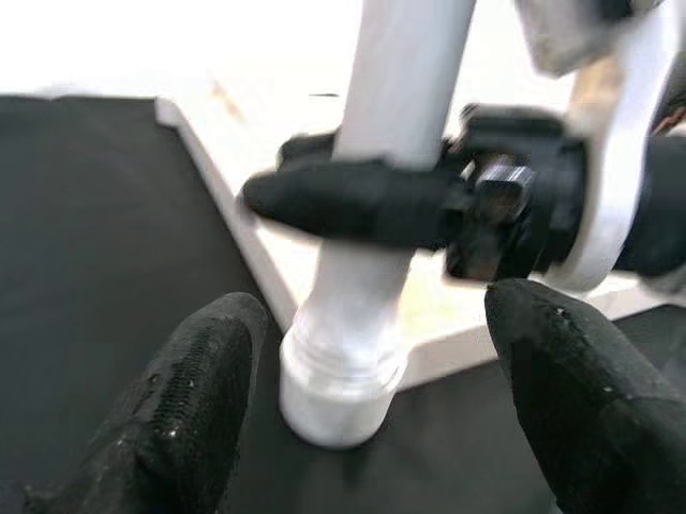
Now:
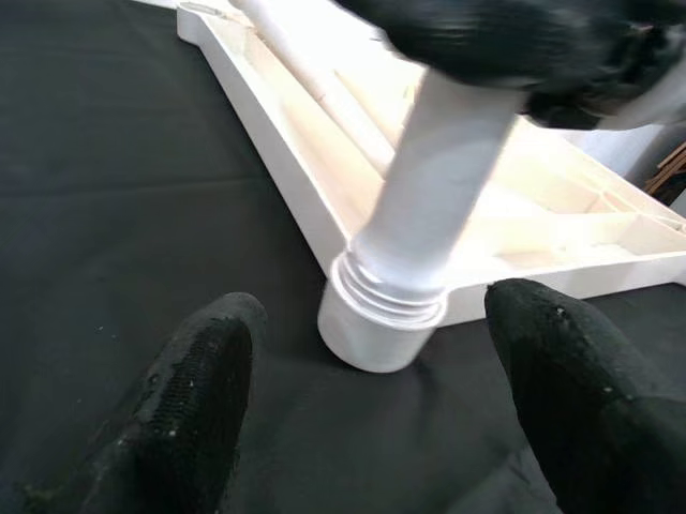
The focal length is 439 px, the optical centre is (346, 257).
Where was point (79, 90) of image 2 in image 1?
[39, 183]
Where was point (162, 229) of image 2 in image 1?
[118, 330]
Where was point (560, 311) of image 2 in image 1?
on the gripper
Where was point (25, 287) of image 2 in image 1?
out of view
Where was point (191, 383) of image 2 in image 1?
on the gripper
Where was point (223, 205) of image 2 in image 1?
[188, 291]
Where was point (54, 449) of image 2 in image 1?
out of view
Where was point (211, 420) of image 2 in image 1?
on the gripper
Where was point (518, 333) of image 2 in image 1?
on the gripper
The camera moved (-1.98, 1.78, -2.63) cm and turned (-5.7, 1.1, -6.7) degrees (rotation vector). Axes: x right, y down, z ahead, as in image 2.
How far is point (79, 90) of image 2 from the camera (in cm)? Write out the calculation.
In image 1: (39, 183)
Lens distortion: small
Corrected for the turn = (39, 183) rotated by (5.7, -1.1, 6.7) degrees = (32, 98)
Parallax in x = 32 - 79 = -47 px
Pixels from centre = 32 - 346 = -314 px
Depth = (focal length × move right - pixels from centre × move ahead) / parallax = (439 × (-1.98) - (-314) × (-2.63)) / (-47) = (-869.22 - 825.82) / (-47) = -1695.04 / (-47) = 36.1 cm
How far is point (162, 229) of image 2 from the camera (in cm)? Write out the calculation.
In image 1: (118, 330)
Lens distortion: small
Corrected for the turn = (118, 330) rotated by (5.7, -1.1, 6.7) degrees = (105, 259)
Parallax in x = 105 - 162 = -57 px
Pixels from centre = 105 - 346 = -241 px
Depth = (focal length × move right - pixels from centre × move ahead) / parallax = (439 × (-1.98) - (-241) × (-2.63)) / (-57) = (-869.22 - 633.83) / (-57) = -1503.05 / (-57) = 26.4 cm
